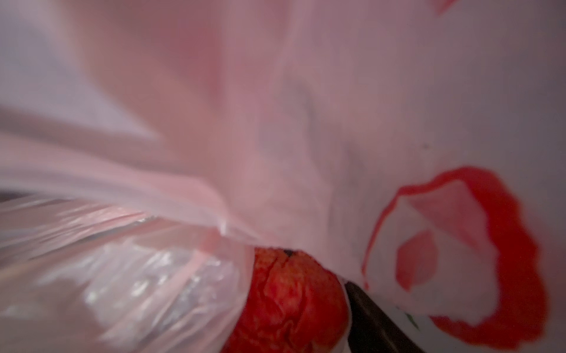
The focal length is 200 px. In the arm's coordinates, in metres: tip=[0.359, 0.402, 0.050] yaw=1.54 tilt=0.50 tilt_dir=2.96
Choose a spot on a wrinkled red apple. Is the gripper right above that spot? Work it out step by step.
Wrinkled red apple: at (291, 305)
Going straight down, the gripper lands at: (274, 290)
Gap right in the image ≈ 0.004 m
Gap up in the image ≈ 0.004 m
Image right, in the arm's axes = (cos(yaw), sin(yaw)) = (cos(1.54), sin(1.54)) = (0.031, 1.000)
Image up, in the arm's axes = (-sin(yaw), cos(yaw)) = (-1.000, 0.031)
Move = gap right × image right + gap up × image up = 0.004 × (0.031, 1.000) + 0.004 × (-1.000, 0.031) = (-0.004, 0.004) m
Goal = tip + move = (0.359, 0.402) + (-0.004, 0.004) = (0.355, 0.406) m
Length of the move = √((-0.004)² + 0.004²) = 0.006 m
Lined up (within 0.02 m)? 0.006 < 0.02, so yes
